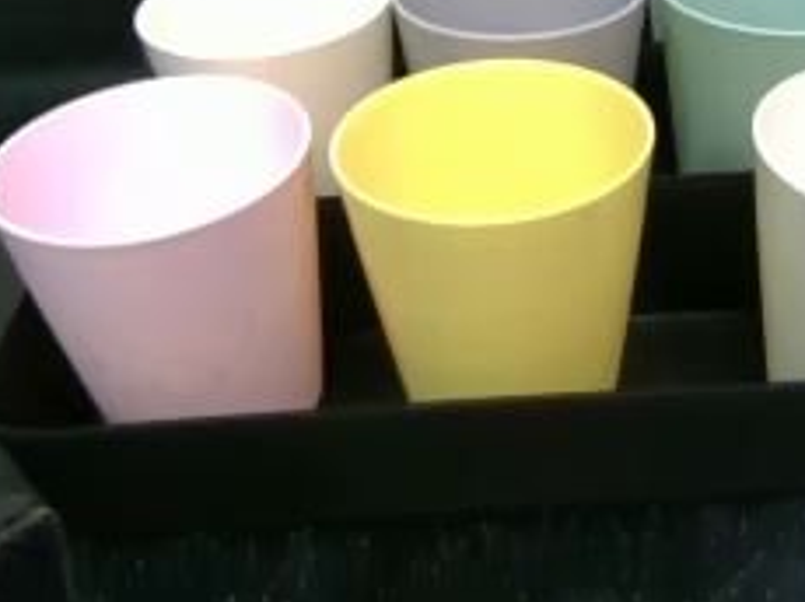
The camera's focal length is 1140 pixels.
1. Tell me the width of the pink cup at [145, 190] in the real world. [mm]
That'd be about 67 millimetres.
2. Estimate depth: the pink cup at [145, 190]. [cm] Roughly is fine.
It's about 30 centimetres away.
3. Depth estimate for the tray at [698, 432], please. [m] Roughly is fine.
It's about 0.27 metres away.
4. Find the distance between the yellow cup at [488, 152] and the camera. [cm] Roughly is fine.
Looks like 30 centimetres.
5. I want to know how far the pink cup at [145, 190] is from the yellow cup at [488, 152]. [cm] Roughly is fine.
Looks like 9 centimetres.
